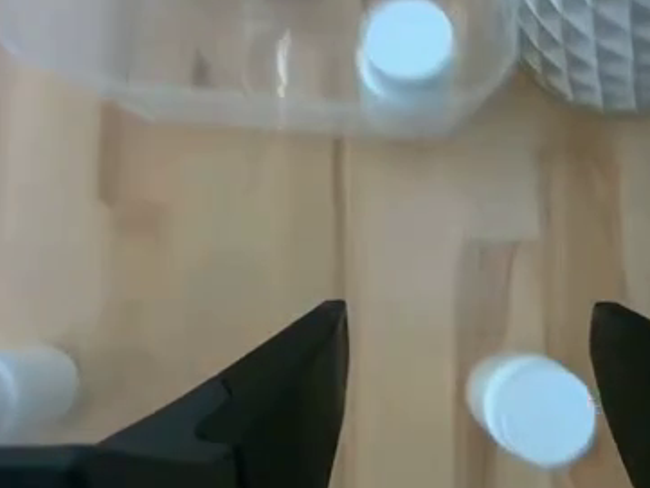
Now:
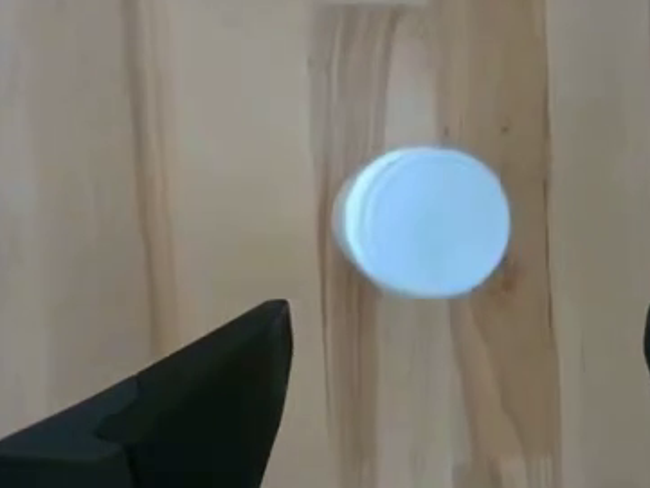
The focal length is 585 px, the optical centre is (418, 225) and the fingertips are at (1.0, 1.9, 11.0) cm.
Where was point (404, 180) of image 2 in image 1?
[519, 380]
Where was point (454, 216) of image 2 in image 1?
[555, 409]
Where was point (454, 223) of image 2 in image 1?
[555, 413]
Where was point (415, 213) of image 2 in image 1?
[529, 405]
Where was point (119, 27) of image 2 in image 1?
[333, 256]
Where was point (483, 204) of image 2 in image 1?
[574, 402]
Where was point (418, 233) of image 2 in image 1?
[531, 418]
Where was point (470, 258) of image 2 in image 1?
[566, 433]
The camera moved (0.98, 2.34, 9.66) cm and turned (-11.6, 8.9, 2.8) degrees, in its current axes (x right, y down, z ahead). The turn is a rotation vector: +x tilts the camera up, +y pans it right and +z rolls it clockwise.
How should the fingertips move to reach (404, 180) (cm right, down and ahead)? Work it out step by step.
Same point in image 1: (519, 380)
Lens distortion: small
Without the rotation = (519, 380) rotated by (11.6, -8.9, -2.8) degrees = (429, 254)
Disparity in y = 254 − 180 = 74 px
Pixels from centre = 254 − 225 = 29 px
Depth = (focal length × move down − pixels from centre × move ahead) ÷ disparity = (585 × 2.34 − 29 × 9.66) ÷ 74 = (1368.9 − 280.14) ÷ 74 = 1088.76 ÷ 74 = 14.7 cm
Right of the camera = (x − centre x) × depth ÷ focal length = (404 − 418) × 14.7 ÷ 585 = -0.4 cm
Down from the camera = (y − centre y) × depth ÷ focal length = (180 − 225) × 14.7 ÷ 585 = -1.1 cm
Offset = (right, down, depth) − fingertips = (-0.4, -1.1, 14.7) − (1.0, 1.9, 11.0) = (-1.4, -3.0, 3.7) cm
Would the fingertips close on that exact spot? no
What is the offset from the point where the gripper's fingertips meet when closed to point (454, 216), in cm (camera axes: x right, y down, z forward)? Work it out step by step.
Same point in image 1: (555, 409)
Lens distortion: small
Without the rotation = (555, 409) rotated by (11.6, -8.9, -2.8) degrees = (463, 278)
Disparity in y = 278 − 216 = 62 px
Pixels from centre = 278 − 225 = 53 px
Depth = (focal length × move down − pixels from centre × move ahead) ÷ disparity = (585 × 2.34 − 53 × 9.66) ÷ 62 = (1368.9 − 511.98) ÷ 62 = 856.92 ÷ 62 = 13.8 cm
Right of the camera = (x − centre x) × depth ÷ focal length = (454 − 418) × 13.8 ÷ 585 = 0.8 cm
Down from the camera = (y − centre y) × depth ÷ focal length = (216 − 225) × 13.8 ÷ 585 = -0.2 cm
Offset = (right, down, depth) − fingertips = (0.8, -0.2, 13.8) − (1.0, 1.9, 11.0) = (-0.2, -2.1, 2.8) cm
Would the fingertips close on that exact spot? no
